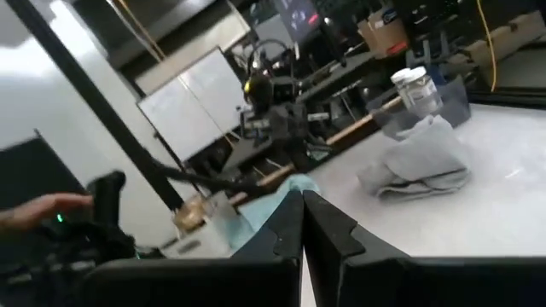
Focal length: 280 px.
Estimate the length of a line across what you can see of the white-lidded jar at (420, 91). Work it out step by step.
Physical size ~ 6.3 cm
Edges: (408, 97), (435, 85)
Size in the image = sqrt((435 - 408)**2 + (97 - 85)**2) = 30 px
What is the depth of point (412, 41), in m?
2.12
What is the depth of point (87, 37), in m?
3.30
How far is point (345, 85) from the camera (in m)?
1.12
